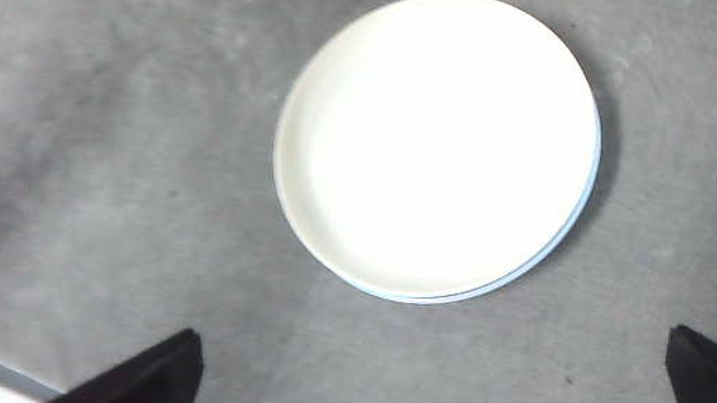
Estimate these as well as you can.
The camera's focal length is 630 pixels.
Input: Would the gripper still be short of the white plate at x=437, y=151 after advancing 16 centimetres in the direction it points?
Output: yes
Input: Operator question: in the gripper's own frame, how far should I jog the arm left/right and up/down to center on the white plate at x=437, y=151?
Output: right by 0.2 centimetres / down by 5.4 centimetres
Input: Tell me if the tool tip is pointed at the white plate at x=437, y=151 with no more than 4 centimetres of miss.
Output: no
